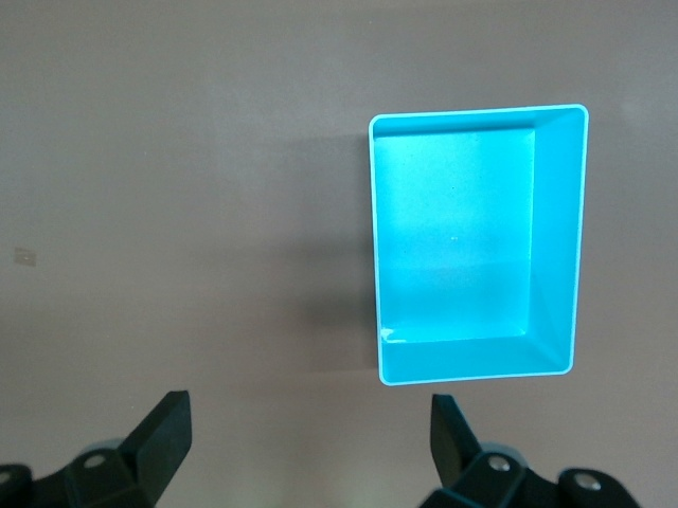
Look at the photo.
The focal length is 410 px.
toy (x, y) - no toy in view
